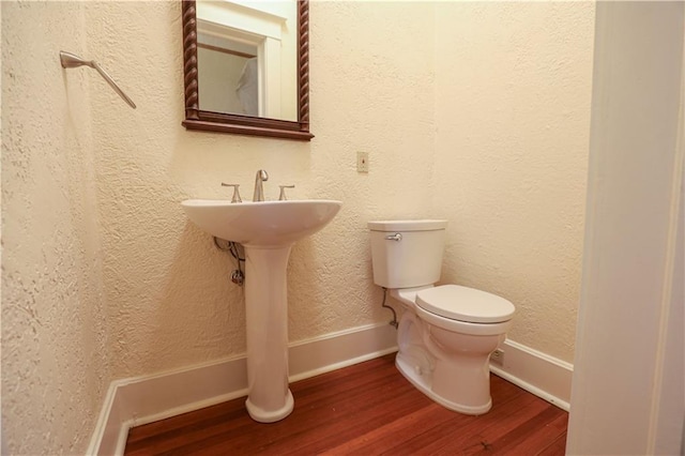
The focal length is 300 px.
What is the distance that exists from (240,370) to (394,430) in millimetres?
637

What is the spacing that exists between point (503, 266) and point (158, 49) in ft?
5.27

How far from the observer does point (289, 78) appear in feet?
4.18

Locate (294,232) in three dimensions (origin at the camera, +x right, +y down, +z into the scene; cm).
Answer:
(-14, 1, 90)

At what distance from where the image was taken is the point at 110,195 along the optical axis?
3.30 feet

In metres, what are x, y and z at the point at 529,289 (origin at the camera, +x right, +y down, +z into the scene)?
(0.79, 0.26, 1.28)

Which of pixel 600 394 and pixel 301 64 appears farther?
pixel 301 64

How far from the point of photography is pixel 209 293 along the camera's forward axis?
1.18 m

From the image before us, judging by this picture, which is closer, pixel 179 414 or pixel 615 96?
pixel 615 96

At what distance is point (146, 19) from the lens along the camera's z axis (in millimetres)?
1030

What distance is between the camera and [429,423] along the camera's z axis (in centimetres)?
108

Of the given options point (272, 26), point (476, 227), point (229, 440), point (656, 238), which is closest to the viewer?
point (656, 238)

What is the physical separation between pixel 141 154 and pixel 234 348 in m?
0.81

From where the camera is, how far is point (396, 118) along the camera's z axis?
1548 mm

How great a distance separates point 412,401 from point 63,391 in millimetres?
1085

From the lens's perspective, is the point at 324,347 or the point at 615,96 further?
the point at 324,347

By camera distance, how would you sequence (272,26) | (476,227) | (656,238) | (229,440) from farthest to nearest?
(476,227), (272,26), (229,440), (656,238)

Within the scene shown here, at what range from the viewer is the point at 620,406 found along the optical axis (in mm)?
413

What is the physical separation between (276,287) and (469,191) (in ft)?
3.42

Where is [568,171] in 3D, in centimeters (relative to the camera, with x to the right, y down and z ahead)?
(84, -21, 113)

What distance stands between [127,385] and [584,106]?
1.88 metres

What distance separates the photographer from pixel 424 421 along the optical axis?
109cm

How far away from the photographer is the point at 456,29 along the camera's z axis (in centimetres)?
153
